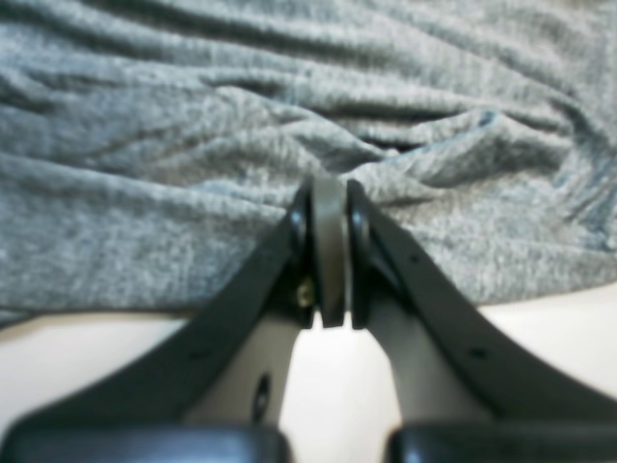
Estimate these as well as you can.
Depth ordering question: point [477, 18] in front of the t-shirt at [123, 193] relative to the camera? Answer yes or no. no
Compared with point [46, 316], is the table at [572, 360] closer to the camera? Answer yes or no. no
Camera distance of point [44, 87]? 15.3 centimetres
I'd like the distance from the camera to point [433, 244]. 16.7 centimetres
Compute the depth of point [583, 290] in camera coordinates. 17.9 centimetres
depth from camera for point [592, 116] 19.1 centimetres
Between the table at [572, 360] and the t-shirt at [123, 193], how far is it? 23.2 centimetres
